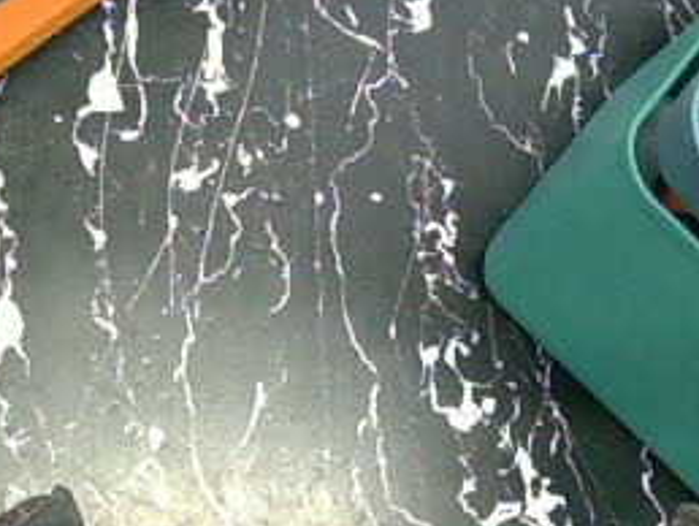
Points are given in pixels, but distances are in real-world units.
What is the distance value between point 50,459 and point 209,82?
0.570 feet

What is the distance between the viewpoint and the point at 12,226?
0.412m

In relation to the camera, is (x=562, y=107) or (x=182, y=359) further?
(x=562, y=107)

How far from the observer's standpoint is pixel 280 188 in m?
0.459

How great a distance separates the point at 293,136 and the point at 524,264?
114mm

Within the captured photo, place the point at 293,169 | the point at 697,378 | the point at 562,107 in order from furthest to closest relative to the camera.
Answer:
the point at 562,107 > the point at 293,169 > the point at 697,378

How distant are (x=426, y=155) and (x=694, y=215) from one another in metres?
0.151

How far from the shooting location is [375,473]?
0.429 metres

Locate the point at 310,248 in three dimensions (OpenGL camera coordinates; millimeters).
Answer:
(-16, 5, -454)

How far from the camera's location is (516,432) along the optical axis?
0.459 metres

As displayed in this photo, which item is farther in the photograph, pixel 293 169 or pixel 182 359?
pixel 293 169

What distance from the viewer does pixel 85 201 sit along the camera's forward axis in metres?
0.426

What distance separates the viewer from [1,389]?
0.390m

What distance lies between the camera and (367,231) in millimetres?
467

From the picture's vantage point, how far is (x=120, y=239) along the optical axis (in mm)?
425

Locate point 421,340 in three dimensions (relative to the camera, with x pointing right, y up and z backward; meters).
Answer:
(0.031, -0.034, -0.458)

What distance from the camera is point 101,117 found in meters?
0.440

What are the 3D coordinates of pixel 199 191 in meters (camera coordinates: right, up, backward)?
(-0.061, 0.028, -0.445)

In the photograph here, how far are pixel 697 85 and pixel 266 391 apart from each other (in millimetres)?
198

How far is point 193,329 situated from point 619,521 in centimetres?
20.6

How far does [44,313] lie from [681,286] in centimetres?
23.6

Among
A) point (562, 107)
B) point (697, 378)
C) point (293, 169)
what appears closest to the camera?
point (697, 378)
